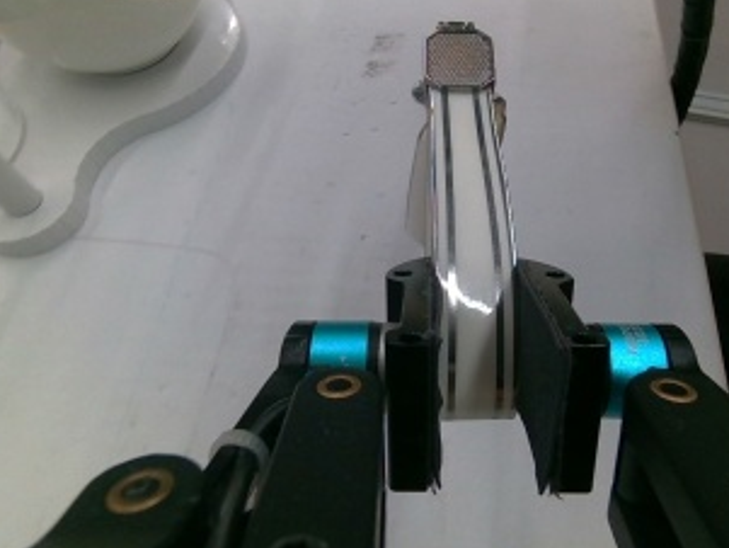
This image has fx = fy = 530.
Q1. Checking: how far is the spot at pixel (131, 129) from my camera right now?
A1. 14.0 in

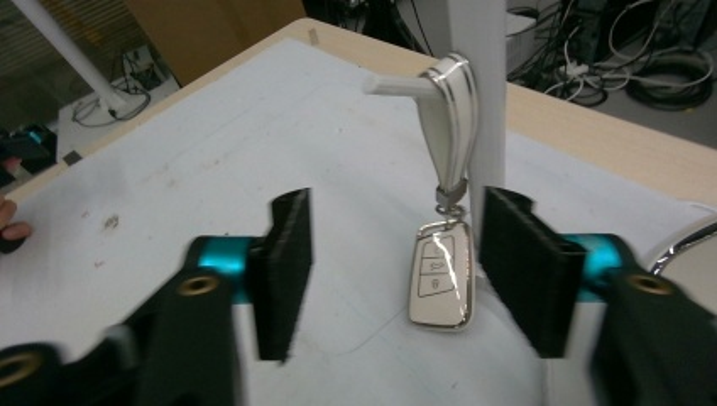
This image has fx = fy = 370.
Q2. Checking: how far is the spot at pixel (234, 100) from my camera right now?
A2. 19.7 in

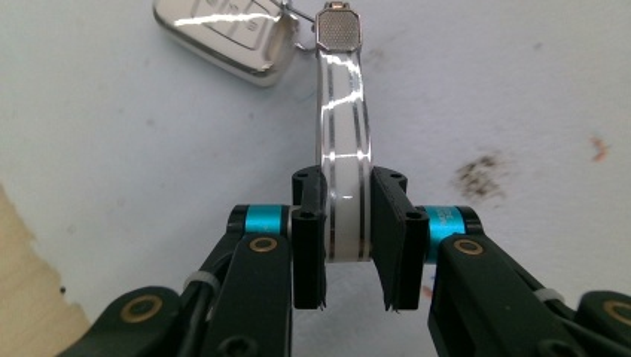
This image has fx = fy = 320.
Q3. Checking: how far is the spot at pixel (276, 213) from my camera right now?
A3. 3.4 in

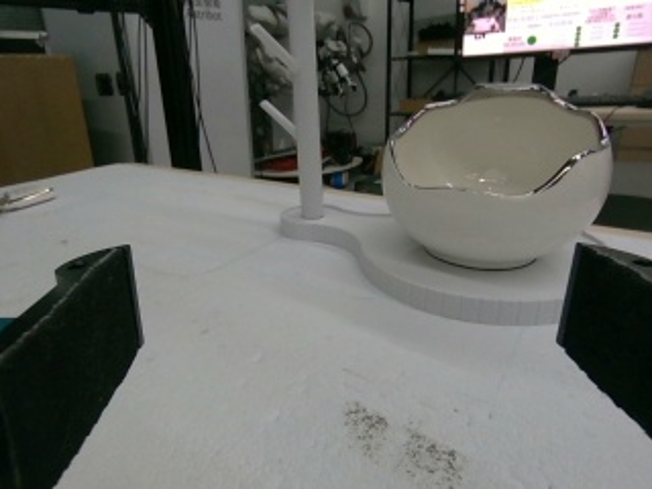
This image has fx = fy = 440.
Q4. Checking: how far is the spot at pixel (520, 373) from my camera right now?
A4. 8.1 in

